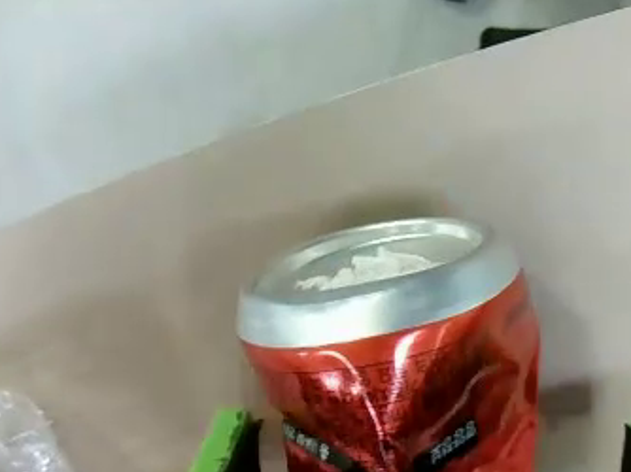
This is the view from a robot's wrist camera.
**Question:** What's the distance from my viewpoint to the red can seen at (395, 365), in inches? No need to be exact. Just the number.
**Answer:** 4

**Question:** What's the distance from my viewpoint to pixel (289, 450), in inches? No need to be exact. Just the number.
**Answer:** 5

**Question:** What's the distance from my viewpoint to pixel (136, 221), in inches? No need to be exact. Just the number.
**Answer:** 6

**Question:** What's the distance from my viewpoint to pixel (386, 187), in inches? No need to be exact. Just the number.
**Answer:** 6

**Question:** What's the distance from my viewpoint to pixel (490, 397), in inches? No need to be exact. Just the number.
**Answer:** 4

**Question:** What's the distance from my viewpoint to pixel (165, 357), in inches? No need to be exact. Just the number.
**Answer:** 6

